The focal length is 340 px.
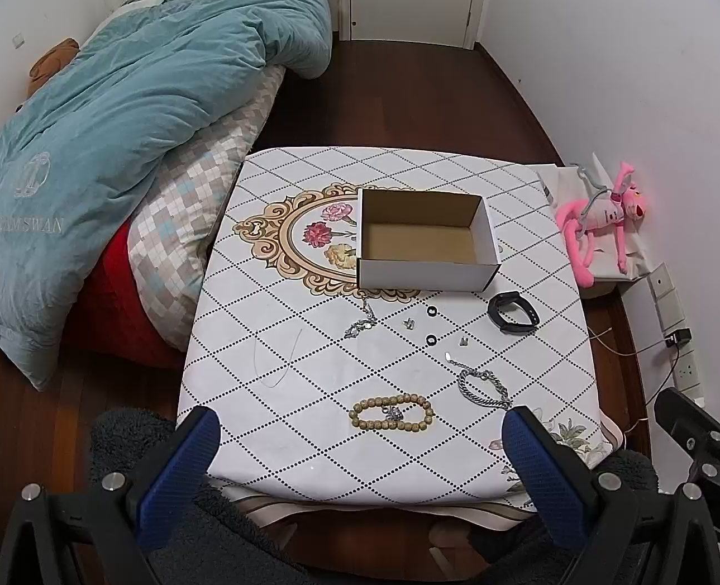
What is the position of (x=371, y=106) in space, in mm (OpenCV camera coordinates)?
(56, -883, 1456)

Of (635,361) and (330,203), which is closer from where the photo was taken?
(330,203)

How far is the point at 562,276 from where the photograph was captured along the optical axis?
0.48m

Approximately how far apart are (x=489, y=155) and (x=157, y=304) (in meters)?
1.35

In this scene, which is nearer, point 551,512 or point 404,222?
point 551,512

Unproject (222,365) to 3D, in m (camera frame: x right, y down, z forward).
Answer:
(-0.178, 0.092, 0.410)

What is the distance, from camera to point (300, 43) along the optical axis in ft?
2.65

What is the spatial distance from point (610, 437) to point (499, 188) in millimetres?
467

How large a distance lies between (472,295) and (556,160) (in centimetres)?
119.2

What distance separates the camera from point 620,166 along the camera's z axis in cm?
77.8

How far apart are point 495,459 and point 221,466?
13.01 inches

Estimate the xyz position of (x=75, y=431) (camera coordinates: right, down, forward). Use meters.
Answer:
(-0.903, 0.424, 0.737)

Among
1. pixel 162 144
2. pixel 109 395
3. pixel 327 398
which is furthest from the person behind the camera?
pixel 109 395

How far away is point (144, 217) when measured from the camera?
1.542ft

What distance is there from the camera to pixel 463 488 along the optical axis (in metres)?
0.34

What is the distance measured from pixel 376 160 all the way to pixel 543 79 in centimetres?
127.1

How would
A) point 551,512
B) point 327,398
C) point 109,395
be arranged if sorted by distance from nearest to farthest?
1. point 551,512
2. point 327,398
3. point 109,395

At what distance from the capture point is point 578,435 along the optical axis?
14.33 inches

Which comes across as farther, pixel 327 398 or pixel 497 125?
pixel 497 125

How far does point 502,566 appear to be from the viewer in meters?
0.28

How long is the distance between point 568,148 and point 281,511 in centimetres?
149.8

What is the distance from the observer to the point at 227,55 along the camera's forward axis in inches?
21.47

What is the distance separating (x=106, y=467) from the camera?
258 mm
